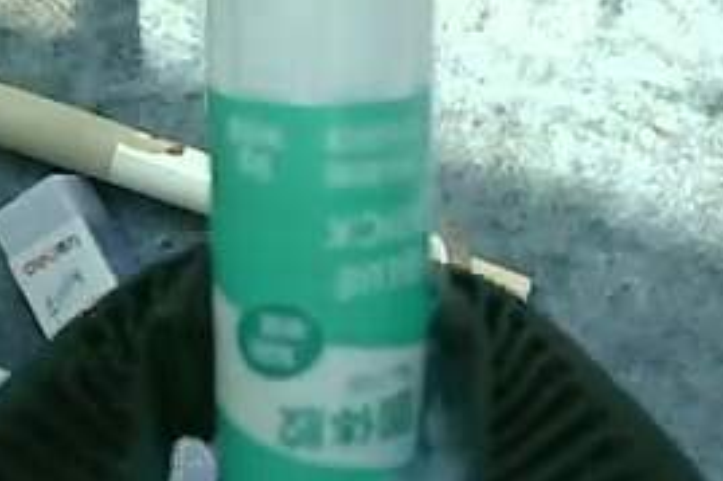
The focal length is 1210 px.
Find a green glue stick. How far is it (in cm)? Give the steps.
Position in the image: (315, 111)
Edge pixels: (213, 318), (428, 318)
Size in the image = 428 - 213 = 215 px
True size: about 2.0 cm
Distance from the camera = focal length * true size / size in the image = 1210 * 2.0 / 215 = 11.3 cm
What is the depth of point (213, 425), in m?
0.116
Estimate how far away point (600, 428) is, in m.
0.100
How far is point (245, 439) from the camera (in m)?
0.114
